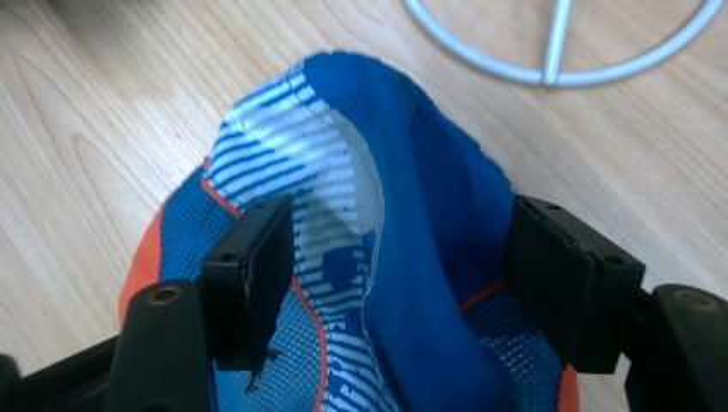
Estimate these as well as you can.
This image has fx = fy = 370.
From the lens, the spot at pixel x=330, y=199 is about 106 mm away.
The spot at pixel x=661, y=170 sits 141 mm from the camera.
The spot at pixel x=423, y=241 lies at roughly 86 mm from the camera.
